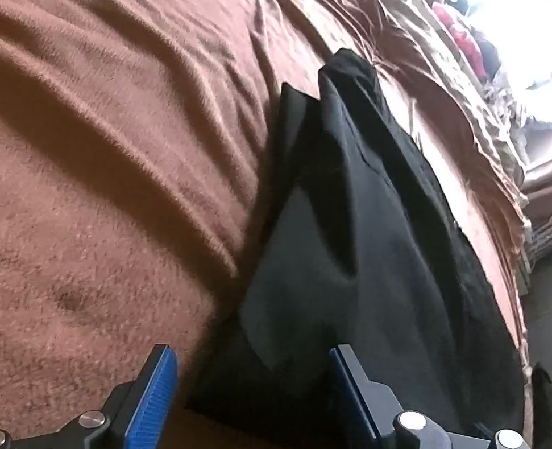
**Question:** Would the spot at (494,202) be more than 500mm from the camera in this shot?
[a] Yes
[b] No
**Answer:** [a] Yes

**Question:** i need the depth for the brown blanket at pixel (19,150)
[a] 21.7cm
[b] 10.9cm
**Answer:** [b] 10.9cm

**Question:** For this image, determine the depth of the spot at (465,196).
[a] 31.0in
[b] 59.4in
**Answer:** [a] 31.0in

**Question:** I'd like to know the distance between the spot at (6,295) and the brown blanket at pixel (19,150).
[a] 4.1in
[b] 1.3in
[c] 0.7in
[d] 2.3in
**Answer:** [d] 2.3in

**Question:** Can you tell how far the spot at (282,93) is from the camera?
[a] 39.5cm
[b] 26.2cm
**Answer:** [b] 26.2cm

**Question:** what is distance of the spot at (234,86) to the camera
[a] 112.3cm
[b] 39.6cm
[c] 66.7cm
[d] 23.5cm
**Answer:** [d] 23.5cm

